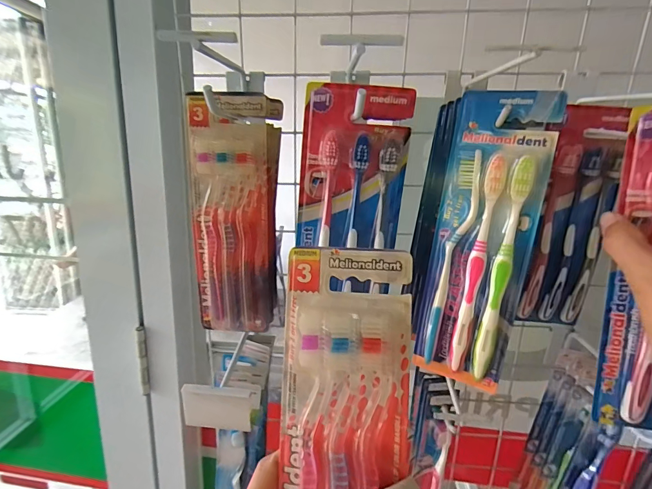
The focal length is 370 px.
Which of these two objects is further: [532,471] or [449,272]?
[532,471]

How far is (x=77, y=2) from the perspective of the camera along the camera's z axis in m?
0.448

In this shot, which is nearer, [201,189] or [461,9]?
[201,189]

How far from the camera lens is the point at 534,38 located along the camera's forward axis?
377mm

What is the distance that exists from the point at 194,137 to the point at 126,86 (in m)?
0.174

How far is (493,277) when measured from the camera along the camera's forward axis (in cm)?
30.1

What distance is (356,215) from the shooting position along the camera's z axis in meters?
0.311

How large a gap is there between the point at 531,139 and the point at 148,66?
0.392 meters

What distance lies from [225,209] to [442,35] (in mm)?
275

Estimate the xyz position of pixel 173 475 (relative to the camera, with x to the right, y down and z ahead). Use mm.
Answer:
(-244, 366, 576)

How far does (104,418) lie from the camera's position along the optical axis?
0.578m

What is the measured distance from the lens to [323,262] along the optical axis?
0.723 feet

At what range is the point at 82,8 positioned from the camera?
46.5 centimetres

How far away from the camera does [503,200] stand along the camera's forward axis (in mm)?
294

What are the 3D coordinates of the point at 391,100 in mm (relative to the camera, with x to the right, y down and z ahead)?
(49, -111, 291)

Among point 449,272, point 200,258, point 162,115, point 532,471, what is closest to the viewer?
point 449,272

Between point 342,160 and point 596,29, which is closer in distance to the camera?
point 342,160

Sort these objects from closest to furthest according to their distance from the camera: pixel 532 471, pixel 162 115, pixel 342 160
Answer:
pixel 342 160, pixel 162 115, pixel 532 471

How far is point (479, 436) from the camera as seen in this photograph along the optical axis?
0.539 meters

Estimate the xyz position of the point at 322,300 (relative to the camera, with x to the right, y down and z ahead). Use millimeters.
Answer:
(-2, 32, 213)

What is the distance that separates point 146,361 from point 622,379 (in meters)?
0.524

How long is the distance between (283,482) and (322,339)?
0.093 m

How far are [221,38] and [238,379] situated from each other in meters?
0.313
